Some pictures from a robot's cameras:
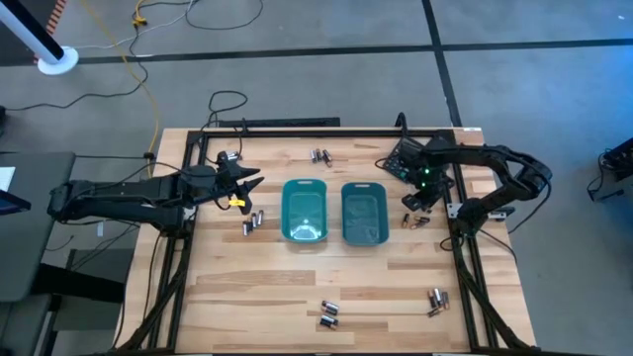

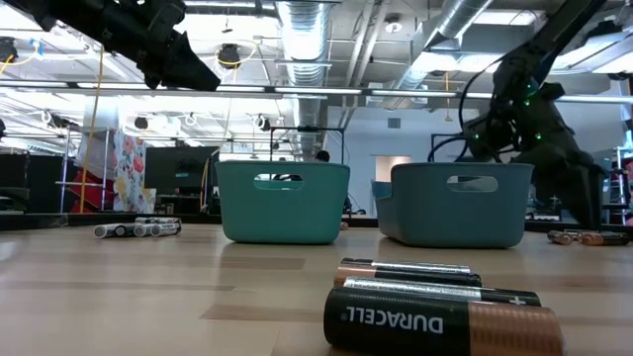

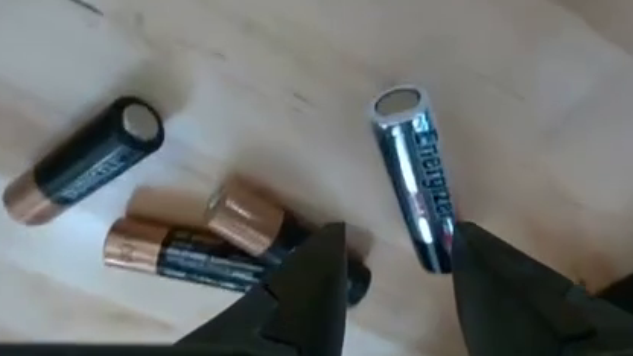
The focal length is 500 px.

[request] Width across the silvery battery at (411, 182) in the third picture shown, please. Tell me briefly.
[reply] Somewhere near 1.2cm.
